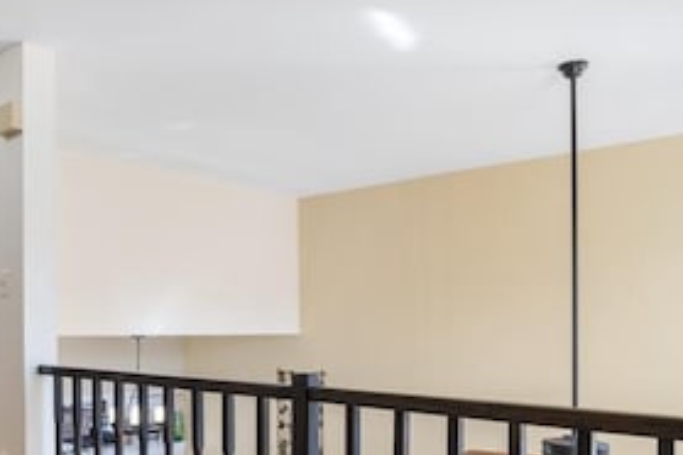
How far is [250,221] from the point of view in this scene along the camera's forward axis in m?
6.13

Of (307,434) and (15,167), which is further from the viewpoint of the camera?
(15,167)

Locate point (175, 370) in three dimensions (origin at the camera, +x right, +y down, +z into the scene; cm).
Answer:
(-175, 149, 685)

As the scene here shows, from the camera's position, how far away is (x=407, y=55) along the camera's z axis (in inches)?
131

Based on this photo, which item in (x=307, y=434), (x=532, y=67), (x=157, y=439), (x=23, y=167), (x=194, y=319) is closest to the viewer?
(x=307, y=434)

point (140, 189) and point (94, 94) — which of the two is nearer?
point (94, 94)

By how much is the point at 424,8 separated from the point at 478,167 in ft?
9.12

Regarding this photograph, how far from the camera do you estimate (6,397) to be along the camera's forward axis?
9.46 ft

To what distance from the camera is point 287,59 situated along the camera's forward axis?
331 centimetres

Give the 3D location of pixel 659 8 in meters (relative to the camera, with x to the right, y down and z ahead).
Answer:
(1.17, -0.80, 3.00)

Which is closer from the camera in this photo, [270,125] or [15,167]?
[15,167]

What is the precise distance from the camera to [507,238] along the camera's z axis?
532 centimetres

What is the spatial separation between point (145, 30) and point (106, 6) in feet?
0.81

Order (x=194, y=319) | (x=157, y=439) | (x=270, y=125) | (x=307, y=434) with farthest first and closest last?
(x=157, y=439)
(x=194, y=319)
(x=270, y=125)
(x=307, y=434)

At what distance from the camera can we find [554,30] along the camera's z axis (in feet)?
10.3

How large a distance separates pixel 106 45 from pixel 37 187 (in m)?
0.69

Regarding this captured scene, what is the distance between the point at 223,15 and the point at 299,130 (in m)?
1.70

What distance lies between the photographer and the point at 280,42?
311cm

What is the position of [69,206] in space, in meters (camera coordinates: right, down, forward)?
(-1.90, -0.14, 4.62)

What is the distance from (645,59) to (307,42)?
1.57 m

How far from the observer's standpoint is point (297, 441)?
77.0 inches

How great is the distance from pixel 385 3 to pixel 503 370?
320 cm

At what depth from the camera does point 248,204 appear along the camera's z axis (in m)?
6.13
